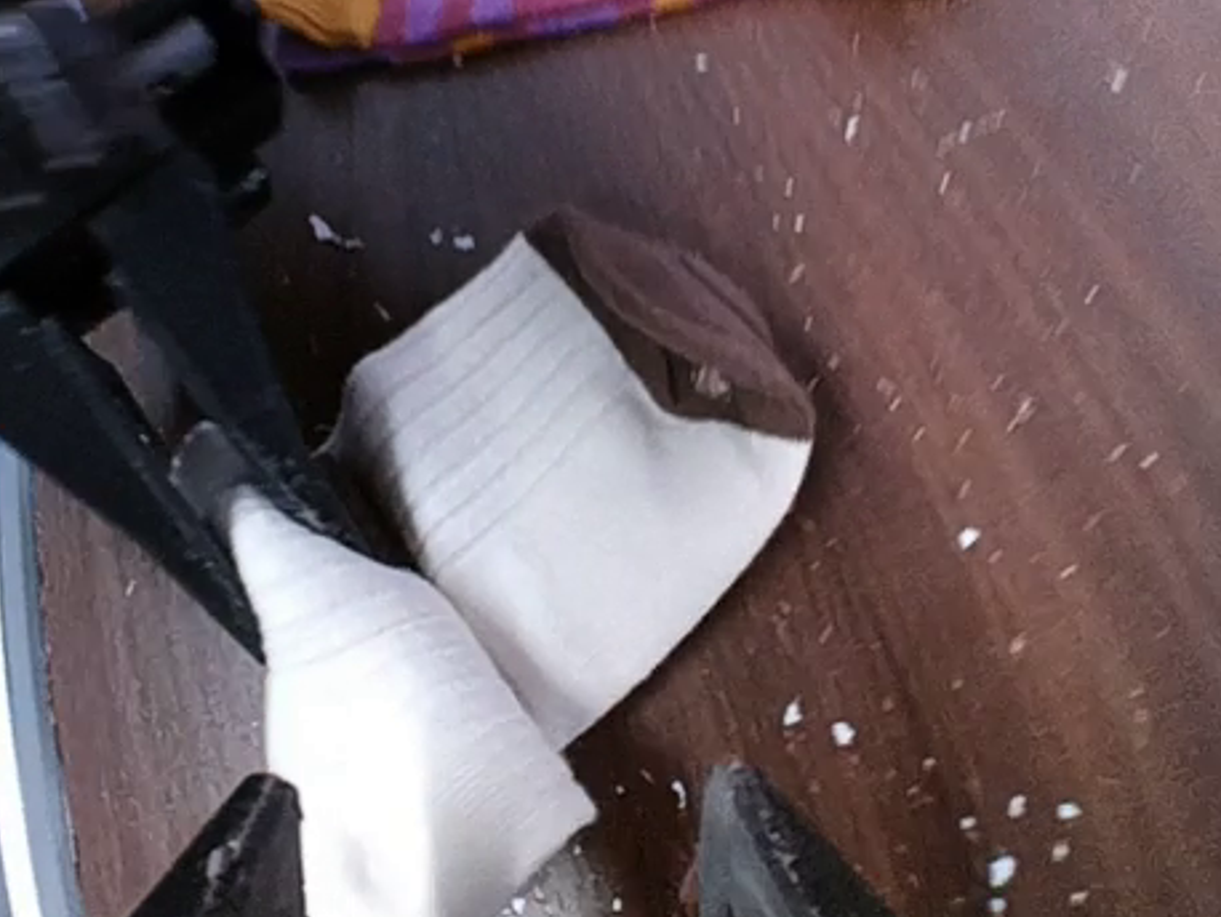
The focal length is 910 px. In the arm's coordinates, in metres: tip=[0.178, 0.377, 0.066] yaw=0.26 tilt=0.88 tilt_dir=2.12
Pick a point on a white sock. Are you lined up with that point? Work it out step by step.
White sock: pixel (441, 798)
Where the gripper would land if it went straight down: (566, 798)
Gap right in the image ≈ -0.015 m
Gap up in the image ≈ 0.001 m
Image right, in the arm's axes = (cos(yaw), sin(yaw)) = (cos(0.26), sin(0.26)) = (0.966, 0.257)
Image up, in the arm's axes = (-sin(yaw), cos(yaw)) = (-0.257, 0.966)
Move = gap right × image right + gap up × image up = -0.015 × (0.966, 0.257) + 0.001 × (-0.257, 0.966) = (-0.015, -0.003) m
New position = tip + move = (0.178, 0.377) + (-0.015, -0.003) = (0.163, 0.374) m
Length of the move = √((-0.015)² + (-0.003)²) = 0.015 m
Lined up (within 0.02 m)? 0.015 < 0.02, so yes
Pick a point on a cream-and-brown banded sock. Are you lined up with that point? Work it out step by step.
Cream-and-brown banded sock: pixel (585, 438)
Where the gripper would land if it went straight down: (566, 798)
Gap right in the image ≈ 0.000 m
Gap up in the image ≈ 0.061 m
Image right, in the arm's axes = (cos(yaw), sin(yaw)) = (cos(0.26), sin(0.26)) = (0.966, 0.257)
Image up, in the arm's axes = (-sin(yaw), cos(yaw)) = (-0.257, 0.966)
Move = gap right × image right + gap up × image up = 0.000 × (0.966, 0.257) + 0.061 × (-0.257, 0.966) = (-0.016, 0.059) m
New position = tip + move = (0.178, 0.377) + (-0.016, 0.059) = (0.162, 0.436) m
Length of the move = √((-0.016)² + 0.059²) = 0.061 m
Lined up (within 0.02 m)? 0.061 ≥ 0.02, so no
